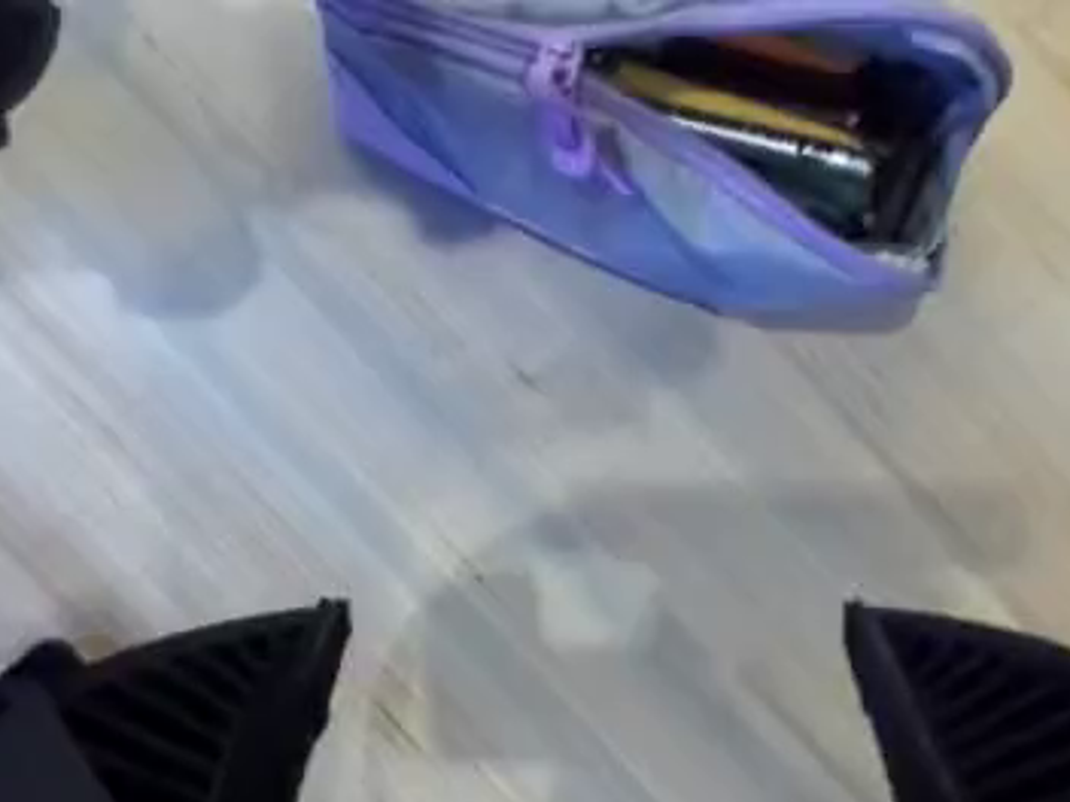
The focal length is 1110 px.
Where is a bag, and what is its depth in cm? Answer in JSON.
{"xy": [481, 95], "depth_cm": 32.4}
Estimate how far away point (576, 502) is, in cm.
41.3
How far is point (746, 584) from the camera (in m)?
0.41
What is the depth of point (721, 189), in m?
0.33
